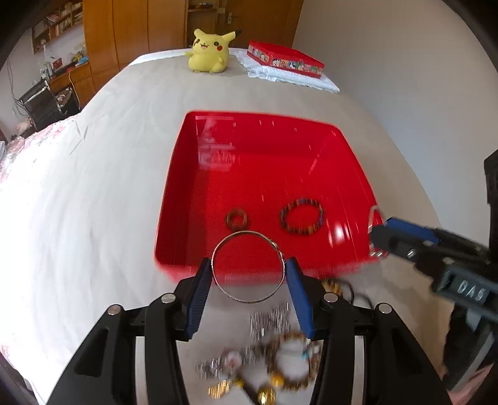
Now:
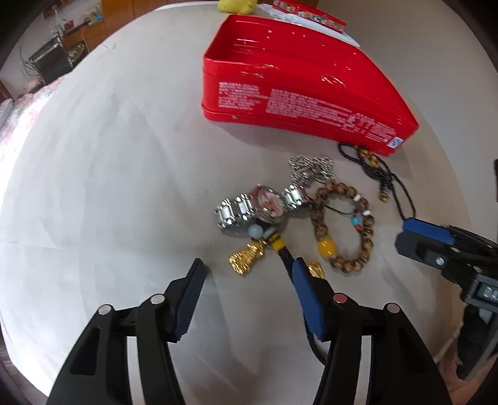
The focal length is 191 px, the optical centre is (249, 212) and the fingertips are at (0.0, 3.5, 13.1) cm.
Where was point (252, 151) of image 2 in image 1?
[217, 314]
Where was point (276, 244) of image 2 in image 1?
[239, 382]
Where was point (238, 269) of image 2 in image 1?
[213, 397]
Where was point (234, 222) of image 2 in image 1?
[207, 370]
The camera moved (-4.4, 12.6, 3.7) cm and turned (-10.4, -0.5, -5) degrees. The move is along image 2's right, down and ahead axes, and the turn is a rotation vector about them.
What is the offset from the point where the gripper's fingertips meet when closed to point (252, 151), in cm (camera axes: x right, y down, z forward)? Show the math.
Same point in image 1: (217, 314)
Lens distortion: too large to triangulate
Depth ≈ 16.3 cm
Right of the camera ≈ 0.3 cm
Down from the camera ≈ -5.4 cm
From the fingertips = (right, down, depth) - fingertips = (0.3, -5.4, 16.3) - (0.0, 3.5, 13.1) = (0.3, -8.9, 3.2) cm
Between the fingers? no
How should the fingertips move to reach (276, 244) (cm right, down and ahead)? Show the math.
Same point in image 1: (239, 382)
Lens distortion: too large to triangulate
Depth ≈ 13.1 cm
Right of the camera = (x - centre x) * depth / focal length = (276 - 249) * 13.1 / 191 = 1.9 cm
Down from the camera = (y - centre y) * depth / focal length = (244 - 212) * 13.1 / 191 = 2.2 cm
From the fingertips = (right, down, depth) - fingertips = (1.9, 2.2, 13.1) - (0.0, 3.5, 13.1) = (1.9, -1.3, 0.0) cm
Between the fingers? maybe
